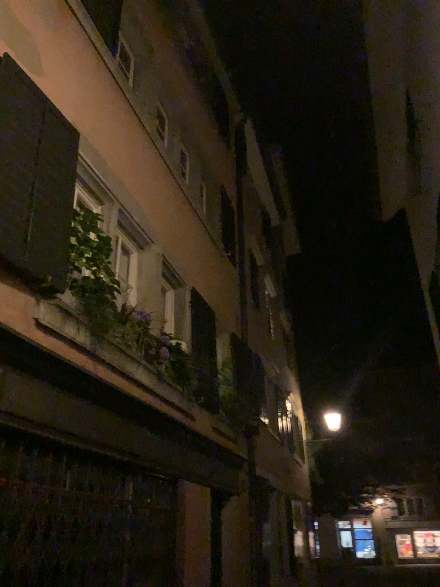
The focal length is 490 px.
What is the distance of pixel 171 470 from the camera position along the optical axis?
455 centimetres

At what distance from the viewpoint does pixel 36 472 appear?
2.96 meters

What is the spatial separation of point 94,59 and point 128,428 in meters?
3.36

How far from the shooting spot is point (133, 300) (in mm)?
4996

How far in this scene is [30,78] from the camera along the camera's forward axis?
10.7 feet

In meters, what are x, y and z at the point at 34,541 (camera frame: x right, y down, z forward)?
(-1.03, 1.41, 2.73)

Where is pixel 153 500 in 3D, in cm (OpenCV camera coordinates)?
(-56, 182, 421)

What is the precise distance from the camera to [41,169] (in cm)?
313

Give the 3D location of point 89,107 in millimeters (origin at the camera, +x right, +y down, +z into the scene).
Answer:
(-1097, -1519, 4145)

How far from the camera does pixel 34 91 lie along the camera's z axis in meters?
3.26

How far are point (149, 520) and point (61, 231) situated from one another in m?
2.50

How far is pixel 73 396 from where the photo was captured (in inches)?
123

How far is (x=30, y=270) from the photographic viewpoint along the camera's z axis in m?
2.86

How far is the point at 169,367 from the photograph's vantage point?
4566 millimetres

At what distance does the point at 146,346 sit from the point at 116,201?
1.38 m
